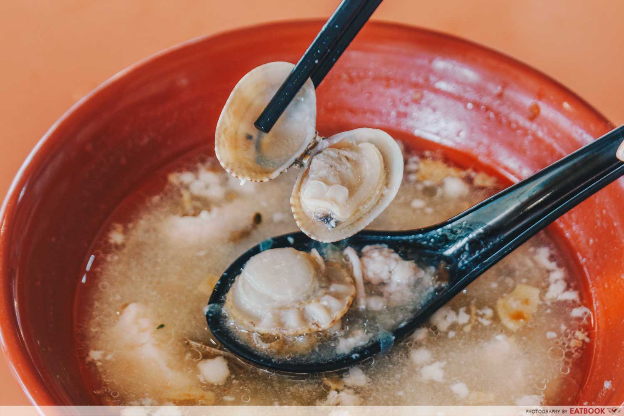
Estimate the actual length of the clam @ (323, 163).
=> 53 mm
